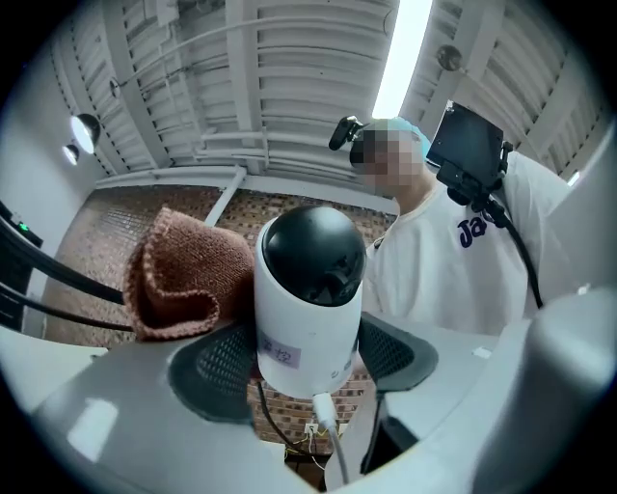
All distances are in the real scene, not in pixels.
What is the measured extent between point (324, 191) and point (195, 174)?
68.41 inches

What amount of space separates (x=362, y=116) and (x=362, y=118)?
0.021 meters

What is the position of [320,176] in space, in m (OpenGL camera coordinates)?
(0.172, 0.949, -1.933)

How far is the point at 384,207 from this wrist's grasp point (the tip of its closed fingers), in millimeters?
1784

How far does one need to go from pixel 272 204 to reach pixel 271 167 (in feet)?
2.653

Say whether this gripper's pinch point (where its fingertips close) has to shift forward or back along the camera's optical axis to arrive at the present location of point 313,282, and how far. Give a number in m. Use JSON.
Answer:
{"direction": "back", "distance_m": 0.053}

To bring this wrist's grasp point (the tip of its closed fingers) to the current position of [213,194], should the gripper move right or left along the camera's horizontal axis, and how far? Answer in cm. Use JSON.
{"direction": "left", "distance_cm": 112.2}

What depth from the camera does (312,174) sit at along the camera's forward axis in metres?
1.918

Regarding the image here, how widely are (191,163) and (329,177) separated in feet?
7.568

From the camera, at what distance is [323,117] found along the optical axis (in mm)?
1264

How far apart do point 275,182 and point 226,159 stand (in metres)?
0.771

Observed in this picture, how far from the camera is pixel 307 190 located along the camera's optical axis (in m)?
1.593

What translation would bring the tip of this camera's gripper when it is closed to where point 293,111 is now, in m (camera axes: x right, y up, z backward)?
(-0.167, 1.475, -1.130)

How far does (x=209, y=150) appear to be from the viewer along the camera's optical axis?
132.7 cm

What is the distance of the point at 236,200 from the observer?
4.768 feet

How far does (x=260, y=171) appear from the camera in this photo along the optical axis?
1699 millimetres

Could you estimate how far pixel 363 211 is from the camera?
151.9 centimetres

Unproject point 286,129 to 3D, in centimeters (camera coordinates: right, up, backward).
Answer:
(-25.1, 132.7, -143.3)

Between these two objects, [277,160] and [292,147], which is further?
[292,147]

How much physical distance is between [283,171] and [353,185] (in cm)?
100.5

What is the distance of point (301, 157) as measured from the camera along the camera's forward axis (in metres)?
1.340

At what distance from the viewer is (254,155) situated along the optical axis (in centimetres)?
137.0

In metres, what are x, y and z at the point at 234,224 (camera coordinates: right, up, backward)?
(-0.707, 0.183, -1.303)

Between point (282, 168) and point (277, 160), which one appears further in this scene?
point (282, 168)

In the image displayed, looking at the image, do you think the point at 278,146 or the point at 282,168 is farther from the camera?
the point at 282,168
